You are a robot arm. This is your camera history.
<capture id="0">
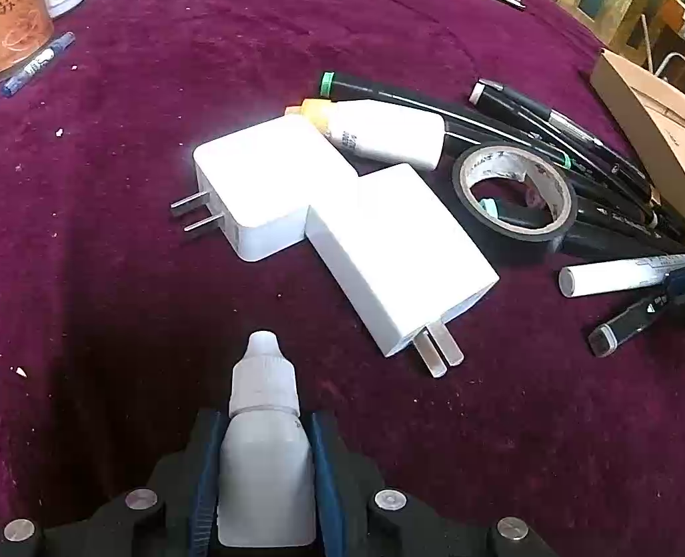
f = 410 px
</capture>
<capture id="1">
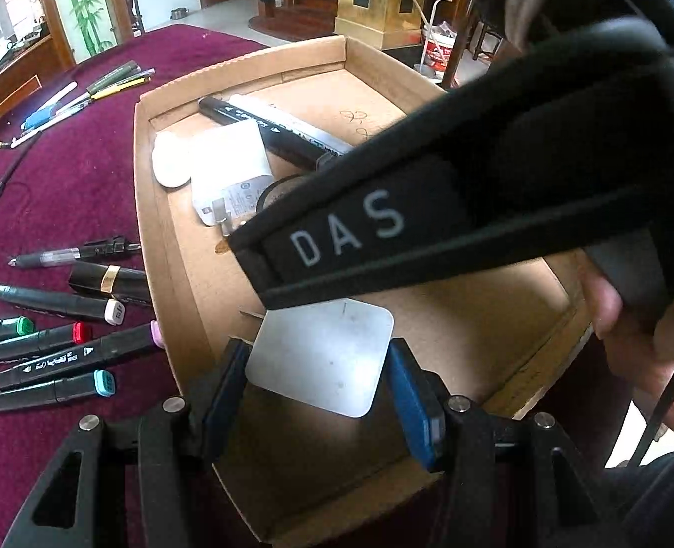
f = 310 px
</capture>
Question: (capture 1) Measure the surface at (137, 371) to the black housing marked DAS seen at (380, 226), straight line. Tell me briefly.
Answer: roughly 14.9 cm

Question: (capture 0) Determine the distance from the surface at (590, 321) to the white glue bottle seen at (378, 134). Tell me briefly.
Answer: Estimated: 13.1 cm.

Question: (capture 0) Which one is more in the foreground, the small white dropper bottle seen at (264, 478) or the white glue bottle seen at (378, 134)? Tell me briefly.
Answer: Looks like the small white dropper bottle.

